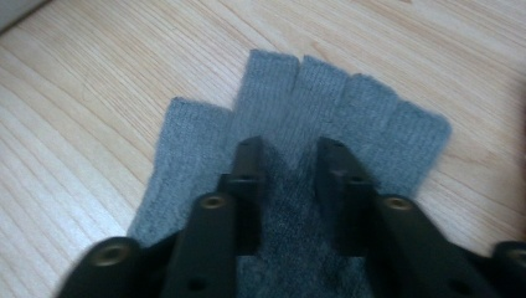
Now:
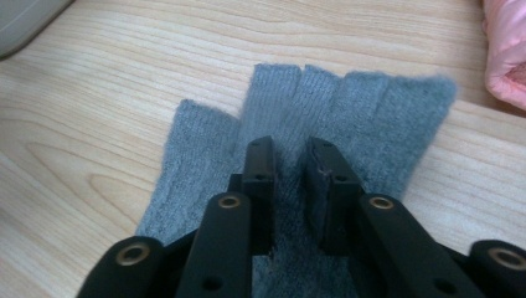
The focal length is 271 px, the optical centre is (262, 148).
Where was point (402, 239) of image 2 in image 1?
on the gripper
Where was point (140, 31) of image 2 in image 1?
[37, 155]
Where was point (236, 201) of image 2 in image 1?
on the gripper
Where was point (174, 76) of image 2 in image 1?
[45, 274]
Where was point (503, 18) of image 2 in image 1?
out of view
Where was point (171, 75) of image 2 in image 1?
[43, 269]
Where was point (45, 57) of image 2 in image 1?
out of view
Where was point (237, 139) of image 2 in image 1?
moved
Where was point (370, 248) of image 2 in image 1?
on the gripper
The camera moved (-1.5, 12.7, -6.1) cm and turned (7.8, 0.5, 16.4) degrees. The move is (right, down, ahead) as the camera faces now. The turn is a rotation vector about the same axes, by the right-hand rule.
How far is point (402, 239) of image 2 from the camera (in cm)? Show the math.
Match in image 1: it moves with the camera, so can't triangulate
Depth by eye ≈ 5.5 cm
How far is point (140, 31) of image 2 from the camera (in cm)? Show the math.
Match in image 1: (37, 155)
Lens distortion: small
Corrected for the turn = (37, 155) rotated by (-7.8, -0.5, -16.4) degrees = (43, 258)
Parallax in y = 258 - 31 = 227 px
Pixels from centre = 258 - 148 = 110 px
Depth = (focal length * move down - pixels from centre * move ahead) / parallax = (271 * 12.7 - 110 * (-6.1)) / 227 = (3441.7 - (-671)) / 227 = 4112.7 / 227 = 18.1 cm
